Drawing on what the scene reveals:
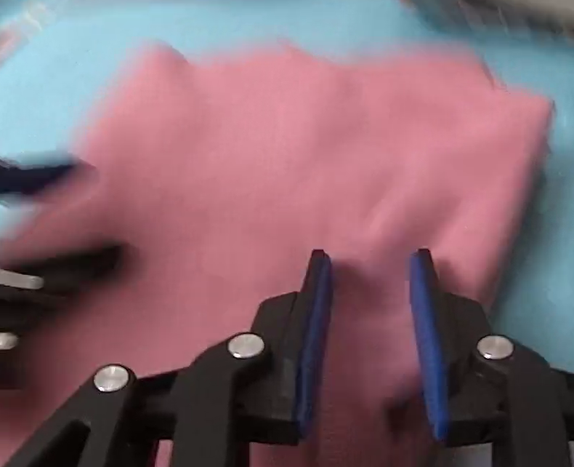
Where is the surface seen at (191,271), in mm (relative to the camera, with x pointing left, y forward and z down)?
(32, 149, 13)

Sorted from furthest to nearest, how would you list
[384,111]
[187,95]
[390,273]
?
1. [187,95]
2. [384,111]
3. [390,273]

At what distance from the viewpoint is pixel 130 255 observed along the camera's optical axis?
161 mm

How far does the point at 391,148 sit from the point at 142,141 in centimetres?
11.1

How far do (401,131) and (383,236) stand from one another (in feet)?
0.149

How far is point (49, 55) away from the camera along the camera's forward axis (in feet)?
1.079

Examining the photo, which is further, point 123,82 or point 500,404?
point 123,82

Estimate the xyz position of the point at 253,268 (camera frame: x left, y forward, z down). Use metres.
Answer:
(0.011, 0.141, 0.011)

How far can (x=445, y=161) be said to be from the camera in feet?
0.451

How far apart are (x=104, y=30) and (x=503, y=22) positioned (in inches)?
12.03

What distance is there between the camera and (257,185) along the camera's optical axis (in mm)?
159

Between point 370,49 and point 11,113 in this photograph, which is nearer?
point 370,49

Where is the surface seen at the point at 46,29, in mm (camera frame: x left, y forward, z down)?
(262, 381, -191)

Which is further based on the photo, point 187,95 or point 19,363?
point 187,95

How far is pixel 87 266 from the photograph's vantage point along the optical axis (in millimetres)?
153

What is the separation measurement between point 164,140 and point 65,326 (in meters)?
0.090

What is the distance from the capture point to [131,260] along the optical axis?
16.0 cm

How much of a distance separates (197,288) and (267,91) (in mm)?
94

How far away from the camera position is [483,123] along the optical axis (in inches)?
5.47

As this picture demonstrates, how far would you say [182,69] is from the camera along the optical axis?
0.722ft

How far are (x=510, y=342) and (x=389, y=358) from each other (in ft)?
0.131

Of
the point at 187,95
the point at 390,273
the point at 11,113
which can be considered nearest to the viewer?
the point at 390,273

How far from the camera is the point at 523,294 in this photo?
13.1 centimetres
